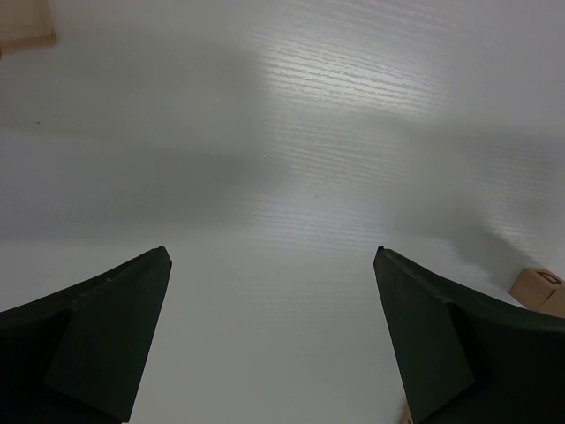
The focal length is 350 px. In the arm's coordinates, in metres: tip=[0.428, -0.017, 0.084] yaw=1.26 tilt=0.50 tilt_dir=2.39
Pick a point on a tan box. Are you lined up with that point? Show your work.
Tan box: at (536, 284)
Spot straight below the gripper: (247, 194)
Offset right in the image ~ 0.244 m
Offset up in the image ~ -0.103 m
Image right, in the arm's axes = (cos(yaw), sin(yaw)) = (cos(1.26), sin(1.26)) = (0.306, 0.952)
Image up, in the arm's axes = (-sin(yaw), cos(yaw)) = (-0.952, 0.306)
Move = offset right * image right + offset up * image up = 0.244 * (0.306, 0.952) + (-0.103) * (-0.952, 0.306) = (0.173, 0.201) m
Goal = tip + move = (0.428, -0.017) + (0.173, 0.201) = (0.601, 0.184) m
Distance to move = sqrt(0.173**2 + 0.201**2) = 0.265 m
Lined up (within 0.02 m)? 0.265 >= 0.02, so no
